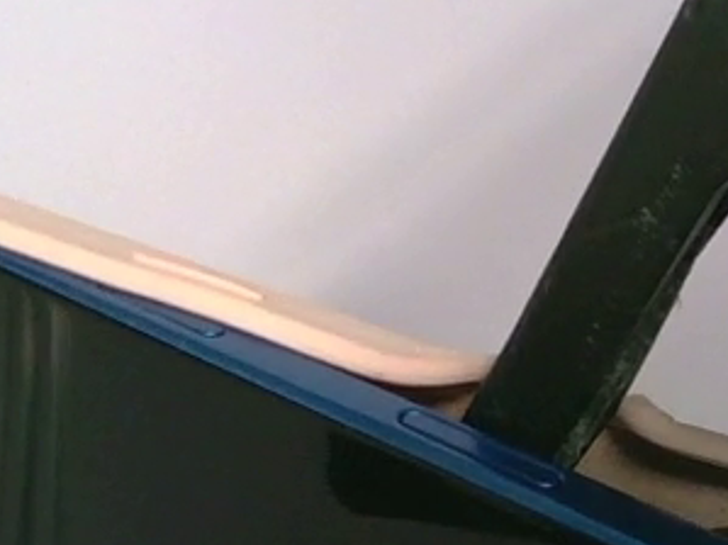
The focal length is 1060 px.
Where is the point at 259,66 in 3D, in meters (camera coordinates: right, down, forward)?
(-0.034, -0.069, 0.364)

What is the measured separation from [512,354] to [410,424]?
0.013 metres

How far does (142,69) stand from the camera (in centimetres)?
34.9

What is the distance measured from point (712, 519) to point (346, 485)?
4.0 cm

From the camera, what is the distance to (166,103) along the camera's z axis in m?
0.354

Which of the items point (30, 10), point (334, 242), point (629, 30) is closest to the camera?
point (30, 10)

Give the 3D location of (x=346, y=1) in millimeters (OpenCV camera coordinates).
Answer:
(-5, -94, 373)

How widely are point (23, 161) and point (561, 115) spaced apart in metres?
0.200

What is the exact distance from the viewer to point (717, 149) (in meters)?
0.083

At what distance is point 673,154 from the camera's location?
0.085 m

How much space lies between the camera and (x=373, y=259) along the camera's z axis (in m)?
0.390

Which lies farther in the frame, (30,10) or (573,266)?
(30,10)

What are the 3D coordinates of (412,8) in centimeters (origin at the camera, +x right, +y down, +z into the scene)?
(1.9, -9.5, 38.3)

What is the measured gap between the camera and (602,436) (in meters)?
0.113

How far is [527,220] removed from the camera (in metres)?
0.413

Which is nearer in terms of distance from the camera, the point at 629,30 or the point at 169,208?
the point at 169,208

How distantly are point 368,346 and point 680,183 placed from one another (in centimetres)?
4.2

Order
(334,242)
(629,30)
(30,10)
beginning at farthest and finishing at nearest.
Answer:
(629,30) > (334,242) > (30,10)

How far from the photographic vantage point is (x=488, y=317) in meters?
0.412

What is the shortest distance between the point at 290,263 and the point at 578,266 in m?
0.286

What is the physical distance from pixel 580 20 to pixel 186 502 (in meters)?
0.333

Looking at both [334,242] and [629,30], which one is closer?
[334,242]

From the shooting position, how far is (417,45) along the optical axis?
0.386 meters
